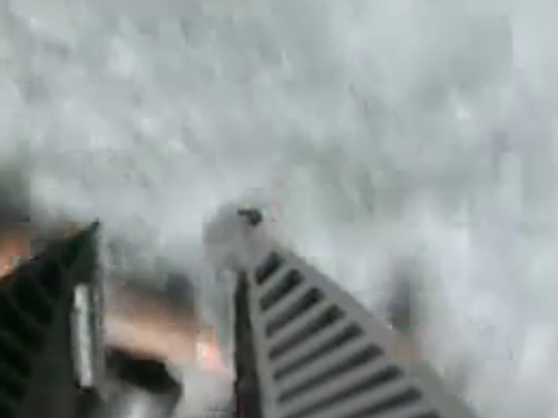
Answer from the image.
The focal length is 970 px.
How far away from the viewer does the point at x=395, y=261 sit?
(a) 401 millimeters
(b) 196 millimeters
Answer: b
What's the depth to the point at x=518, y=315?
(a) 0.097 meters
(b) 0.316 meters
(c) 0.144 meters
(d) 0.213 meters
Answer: d
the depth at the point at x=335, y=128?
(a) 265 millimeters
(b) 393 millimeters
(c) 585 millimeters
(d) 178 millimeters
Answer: d
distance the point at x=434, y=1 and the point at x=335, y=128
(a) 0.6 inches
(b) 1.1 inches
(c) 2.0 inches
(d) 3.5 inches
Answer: b
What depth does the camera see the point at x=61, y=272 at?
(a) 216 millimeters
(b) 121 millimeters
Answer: b
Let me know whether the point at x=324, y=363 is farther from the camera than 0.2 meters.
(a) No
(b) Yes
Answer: a
